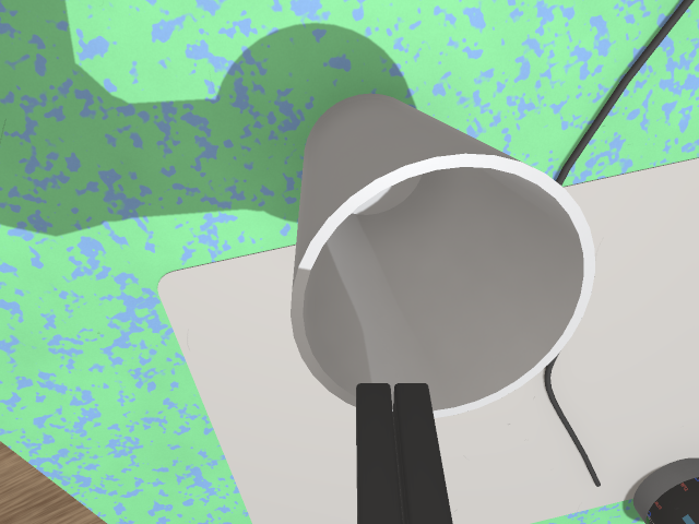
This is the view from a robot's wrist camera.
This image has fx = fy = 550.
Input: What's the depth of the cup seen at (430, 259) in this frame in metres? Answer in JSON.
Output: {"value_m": 0.210}
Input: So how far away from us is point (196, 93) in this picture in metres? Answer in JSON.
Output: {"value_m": 0.215}
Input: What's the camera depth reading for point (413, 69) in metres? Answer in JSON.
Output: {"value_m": 0.222}
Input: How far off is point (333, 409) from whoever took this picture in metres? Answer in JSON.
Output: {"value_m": 0.305}
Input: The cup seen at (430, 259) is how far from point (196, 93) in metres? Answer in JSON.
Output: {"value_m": 0.111}
